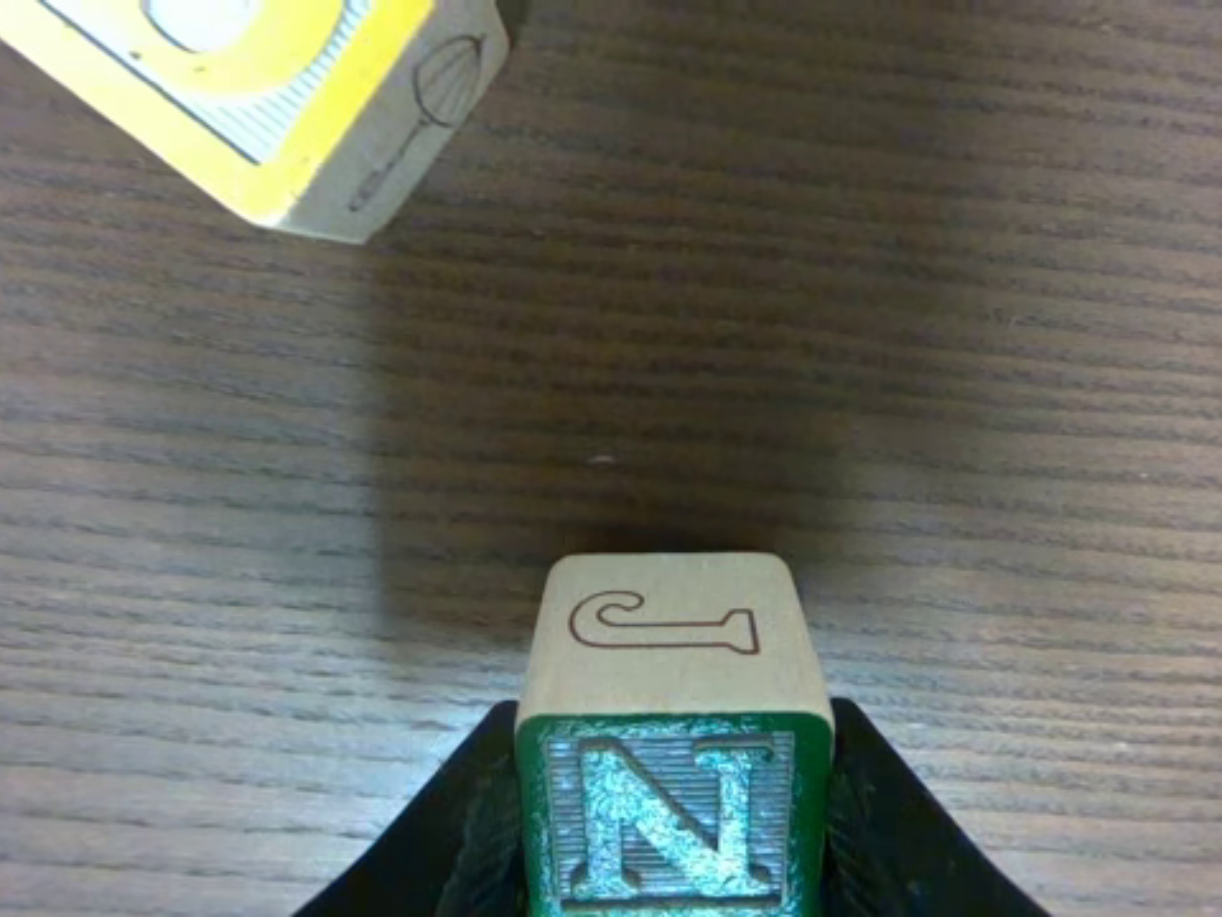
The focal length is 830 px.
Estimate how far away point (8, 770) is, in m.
0.109
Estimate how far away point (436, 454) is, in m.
0.104
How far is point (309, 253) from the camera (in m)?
0.098
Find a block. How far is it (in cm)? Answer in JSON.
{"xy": [670, 714], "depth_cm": 7.5}
